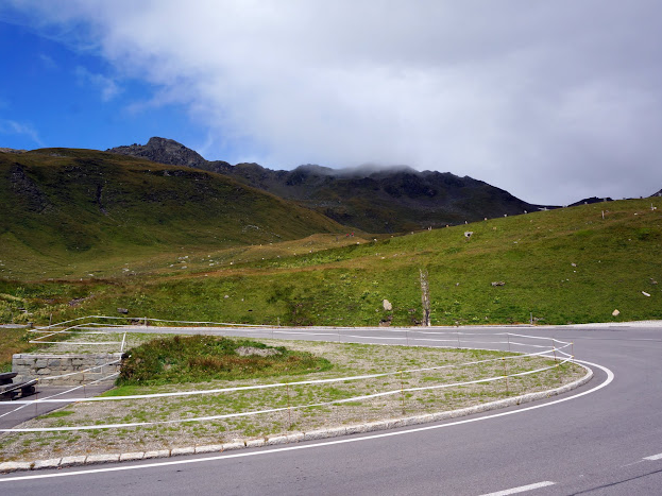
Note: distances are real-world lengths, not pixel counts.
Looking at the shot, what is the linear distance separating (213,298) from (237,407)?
41.0 meters

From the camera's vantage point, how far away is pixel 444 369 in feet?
62.6

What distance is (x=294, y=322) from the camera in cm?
4643

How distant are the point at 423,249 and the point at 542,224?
2012 centimetres

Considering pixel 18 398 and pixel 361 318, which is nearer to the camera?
pixel 18 398

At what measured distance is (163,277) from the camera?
73.5 m

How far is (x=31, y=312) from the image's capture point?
40.1 metres

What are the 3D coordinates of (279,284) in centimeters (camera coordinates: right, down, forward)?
(-678, 483, 5669)

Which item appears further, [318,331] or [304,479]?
[318,331]

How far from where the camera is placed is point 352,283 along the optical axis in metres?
55.6

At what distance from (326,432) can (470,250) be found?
2261 inches

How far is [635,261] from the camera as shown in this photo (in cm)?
4866

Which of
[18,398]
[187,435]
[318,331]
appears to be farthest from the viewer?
[318,331]

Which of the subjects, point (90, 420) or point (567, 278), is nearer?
point (90, 420)

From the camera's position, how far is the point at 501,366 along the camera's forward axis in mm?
18986

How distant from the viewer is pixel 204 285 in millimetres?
57713

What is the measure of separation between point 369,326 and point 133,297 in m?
27.6

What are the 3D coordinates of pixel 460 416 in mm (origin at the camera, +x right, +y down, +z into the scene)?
(3610, 4706, 11769)

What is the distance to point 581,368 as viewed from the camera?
1782 centimetres

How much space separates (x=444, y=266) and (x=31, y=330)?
46.0 metres

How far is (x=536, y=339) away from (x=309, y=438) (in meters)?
24.6

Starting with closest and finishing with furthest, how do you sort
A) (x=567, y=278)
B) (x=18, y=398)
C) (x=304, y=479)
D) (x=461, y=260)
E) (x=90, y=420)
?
(x=304, y=479), (x=90, y=420), (x=18, y=398), (x=567, y=278), (x=461, y=260)

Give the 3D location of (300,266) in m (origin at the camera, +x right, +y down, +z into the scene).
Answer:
(-5.26, 3.12, 72.89)
